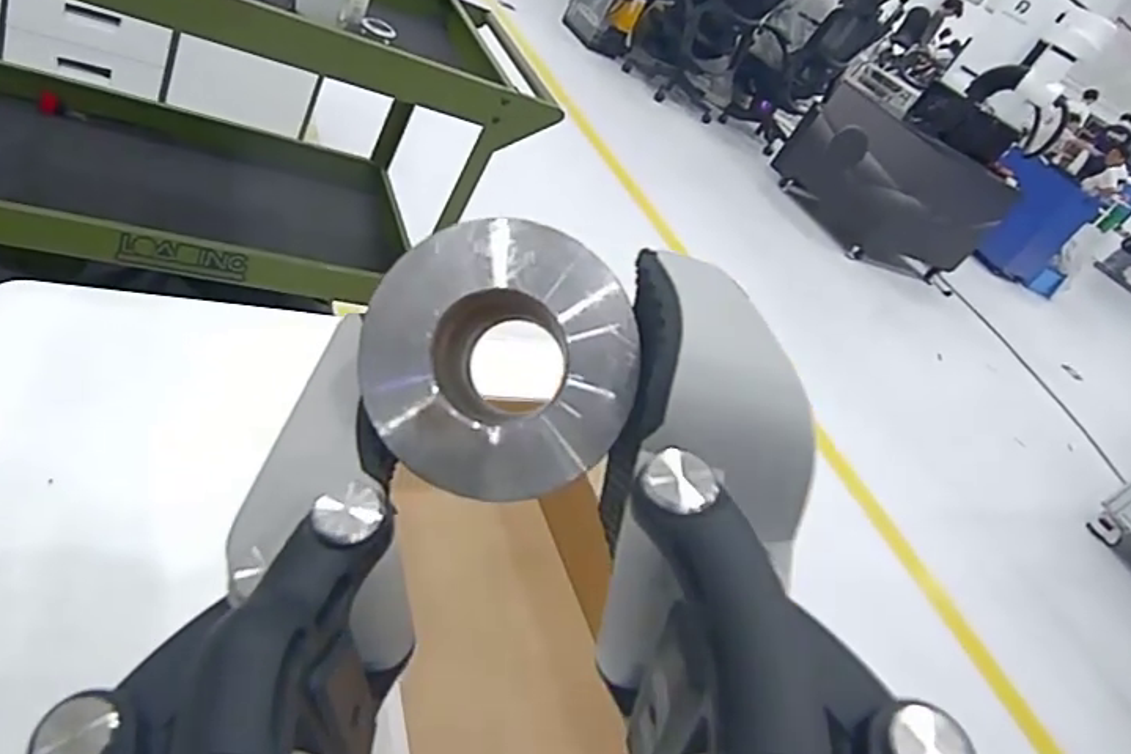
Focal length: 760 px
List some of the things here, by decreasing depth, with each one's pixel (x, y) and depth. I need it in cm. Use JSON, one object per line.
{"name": "computer monitor", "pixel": [941, 112], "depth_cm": 383.3}
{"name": "white drawer cabinet", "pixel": [233, 85], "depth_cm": 188.4}
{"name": "white drawer cabinet", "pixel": [128, 74], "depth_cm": 173.8}

